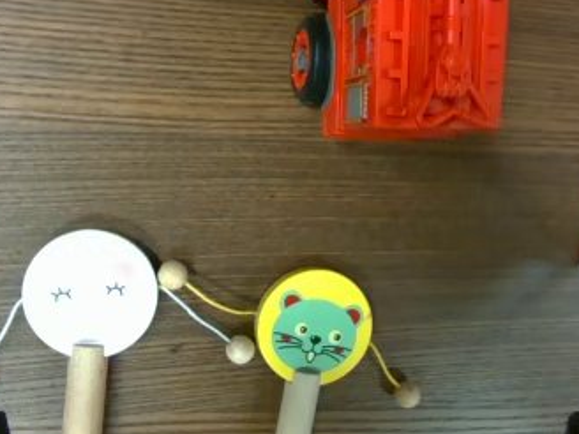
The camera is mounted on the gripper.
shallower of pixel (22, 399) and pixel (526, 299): pixel (22, 399)
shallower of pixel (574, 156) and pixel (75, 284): pixel (75, 284)
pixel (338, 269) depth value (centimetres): 25
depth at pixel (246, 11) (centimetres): 23
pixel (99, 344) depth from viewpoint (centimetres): 22
